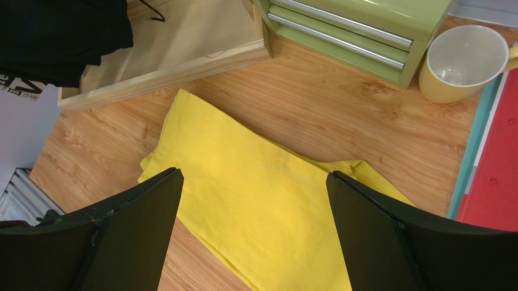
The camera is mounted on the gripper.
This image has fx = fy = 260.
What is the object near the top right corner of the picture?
It is a pale yellow mug with a whitish inside.
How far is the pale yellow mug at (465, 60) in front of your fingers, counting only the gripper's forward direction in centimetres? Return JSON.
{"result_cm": 22.9}
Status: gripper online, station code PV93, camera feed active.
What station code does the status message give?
The station code is PV93.
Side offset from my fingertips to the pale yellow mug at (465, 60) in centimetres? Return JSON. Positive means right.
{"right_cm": 28.4}
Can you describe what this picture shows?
A gripper with two dark fingers is over a yellow cloth on a wood-look surface, with a wooden tray holding black fabric, a green box-like object, a pale yellow mug and a red flat item around it.
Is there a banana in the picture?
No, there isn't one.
